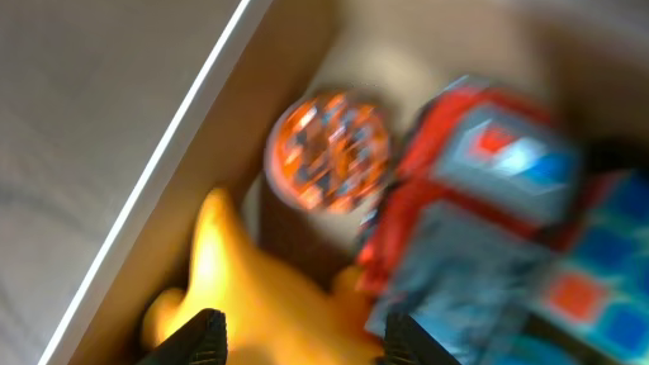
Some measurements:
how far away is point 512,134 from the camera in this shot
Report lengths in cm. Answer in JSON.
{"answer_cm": 14.1}
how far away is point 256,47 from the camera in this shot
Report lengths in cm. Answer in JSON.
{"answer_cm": 13.3}
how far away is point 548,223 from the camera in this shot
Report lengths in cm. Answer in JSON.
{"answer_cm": 14.0}
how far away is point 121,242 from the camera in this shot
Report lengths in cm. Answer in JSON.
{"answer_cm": 12.2}
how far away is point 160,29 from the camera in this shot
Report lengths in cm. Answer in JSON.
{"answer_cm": 22.9}
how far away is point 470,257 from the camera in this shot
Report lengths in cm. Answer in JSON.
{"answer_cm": 13.8}
